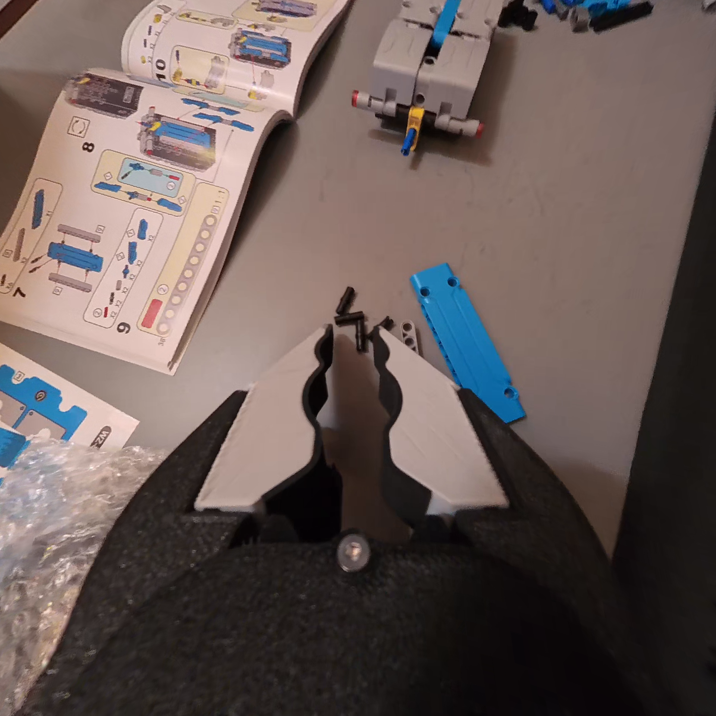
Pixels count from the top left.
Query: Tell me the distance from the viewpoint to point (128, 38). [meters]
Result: 0.203
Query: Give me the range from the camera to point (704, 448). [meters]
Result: 0.128
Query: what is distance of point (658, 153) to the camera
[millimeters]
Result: 190
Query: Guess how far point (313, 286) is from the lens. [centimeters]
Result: 17.0
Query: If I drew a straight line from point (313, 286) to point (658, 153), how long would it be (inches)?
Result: 9.2
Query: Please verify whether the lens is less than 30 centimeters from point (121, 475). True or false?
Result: true
